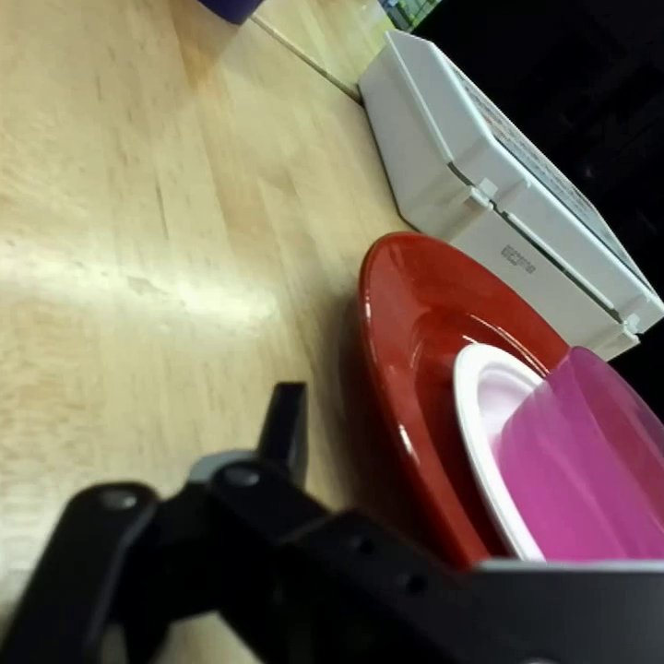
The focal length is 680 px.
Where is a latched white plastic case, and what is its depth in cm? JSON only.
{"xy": [516, 195], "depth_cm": 38.3}
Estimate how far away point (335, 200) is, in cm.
32.9
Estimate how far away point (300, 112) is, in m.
0.38
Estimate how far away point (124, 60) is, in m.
0.25
